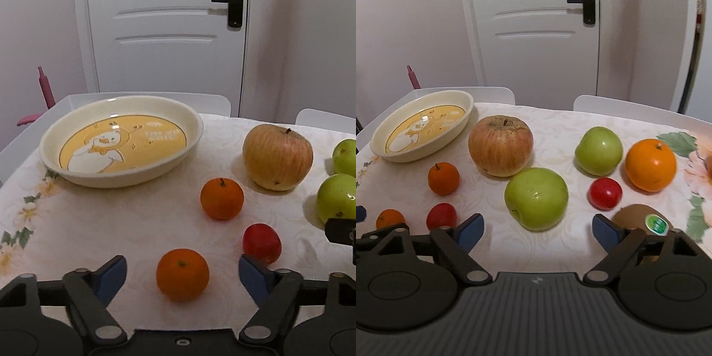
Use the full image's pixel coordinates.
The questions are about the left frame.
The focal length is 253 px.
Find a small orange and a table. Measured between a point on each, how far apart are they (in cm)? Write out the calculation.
Small orange: at (182, 274), depth ≈ 15.6 cm
Table: at (118, 224), depth ≈ 22.2 cm
Gap across the image ≈ 6.3 cm
Depth gap = 22.2 − 15.6 = 6.6 cm
Straight-line distance = √(gap across the image² + depth gap²) = √(6.3² + 6.6²) = 9.1 cm
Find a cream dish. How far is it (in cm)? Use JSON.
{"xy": [118, 176], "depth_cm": 21.7}
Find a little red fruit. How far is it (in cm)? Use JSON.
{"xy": [261, 243], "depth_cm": 17.9}
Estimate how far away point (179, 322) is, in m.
0.159
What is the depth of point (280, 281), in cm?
9.1
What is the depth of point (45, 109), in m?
0.915
